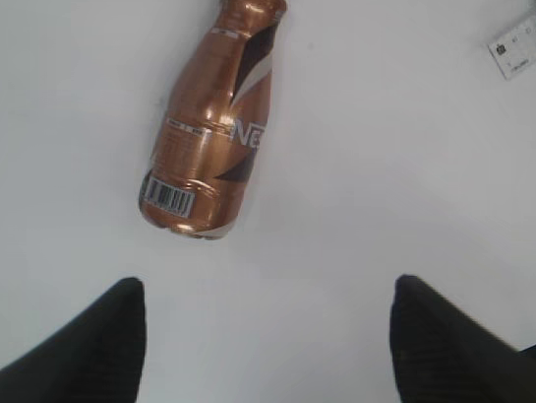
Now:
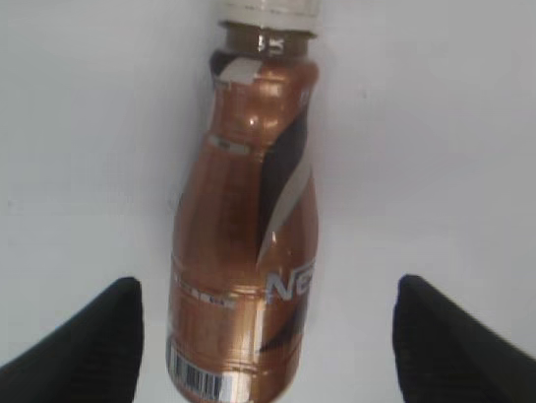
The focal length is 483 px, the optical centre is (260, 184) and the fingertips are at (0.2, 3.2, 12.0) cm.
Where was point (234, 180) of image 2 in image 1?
[224, 52]
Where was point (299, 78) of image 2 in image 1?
[276, 2]
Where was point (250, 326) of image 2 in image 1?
[215, 154]
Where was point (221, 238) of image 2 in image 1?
[209, 87]
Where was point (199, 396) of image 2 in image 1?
[165, 211]
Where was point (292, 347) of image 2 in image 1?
[237, 191]
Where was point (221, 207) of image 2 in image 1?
[213, 68]
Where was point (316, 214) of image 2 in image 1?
[269, 99]
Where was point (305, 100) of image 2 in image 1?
[277, 18]
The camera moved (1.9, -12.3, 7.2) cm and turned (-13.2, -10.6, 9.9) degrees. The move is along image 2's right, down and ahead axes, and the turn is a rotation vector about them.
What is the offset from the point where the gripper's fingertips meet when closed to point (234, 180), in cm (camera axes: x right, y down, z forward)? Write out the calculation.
In image 1: (224, 52)
Lens distortion: small
Without the rotation = (224, 52) rotated by (13.2, 10.6, -9.9) degrees = (280, -76)
Parallax in y = -76 − 180 = -256 px
Pixels from centre = -76 − 184 = -260 px
Depth = (focal length × move down − pixels from centre × move ahead) / parallax = (483 × (-12.3) − (-260) × 7.2) / (-256) = (-5940.9 − (-1872)) / (-256) = -4068.9 / (-256) = 15.9 cm
Right of the camera = (x − centre x) × depth / focal length = (234 − 260) × 15.9 / 483 = -0.9 cm
Down from the camera = (y − centre y) × depth / focal length = (180 − 184) × 15.9 / 483 = -0.1 cm
Offset = (right, down, depth) − fingertips = (-0.9, -0.1, 15.9) − (0.2, 3.2, 12.0) = (-1.1, -3.3, 3.9) cm
Between the fingers? no
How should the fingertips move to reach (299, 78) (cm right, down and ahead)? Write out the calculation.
In image 1: (276, 2)
Lens distortion: small
Without the rotation = (276, 2) rotated by (13.2, 10.6, -9.9) degrees = (328, -153)
Parallax in y = -153 − 78 = -231 px
Pixels from centre = -153 − 184 = -337 px
Depth = (focal length × move down − pixels from centre × move ahead) / parallax = (483 × (-12.3) − (-337) × 7.2) / (-231) = (-5940.9 − (-2426.4)) / (-231) = -3514.5 / (-231) = 15.2 cm
Right of the camera = (x − centre x) × depth / focal length = (299 − 260) × 15.2 / 483 = 1.2 cm
Down from the camera = (y − centre y) × depth / focal length = (78 − 184) × 15.2 / 483 = -3.3 cm
Offset = (right, down, depth) − fingertips = (1.2, -3.3, 15.2) − (0.2, 3.2, 12.0) = (1.0, -6.5, 3.2) cm
Between the fingers? no
